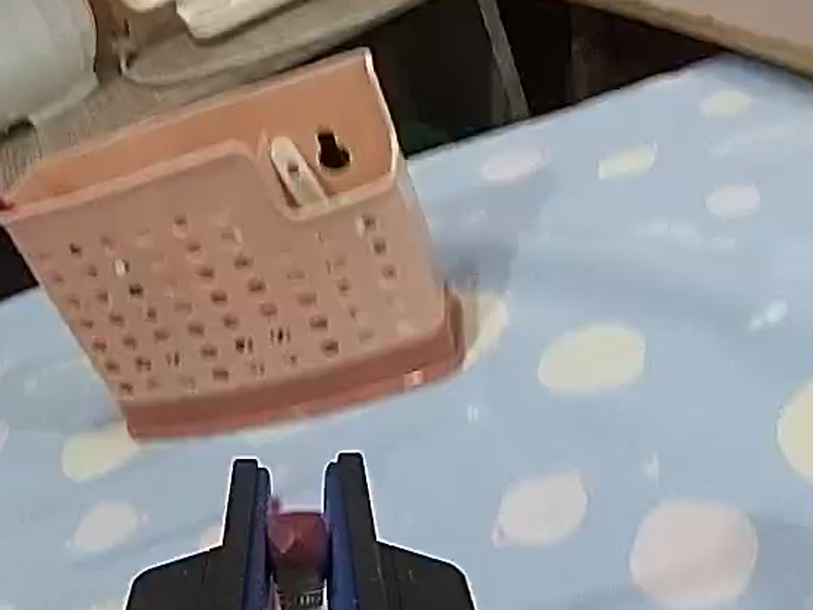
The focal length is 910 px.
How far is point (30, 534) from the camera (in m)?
0.44
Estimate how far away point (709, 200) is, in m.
0.45
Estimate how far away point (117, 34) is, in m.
0.90
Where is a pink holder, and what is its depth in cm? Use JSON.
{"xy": [221, 302], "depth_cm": 41.8}
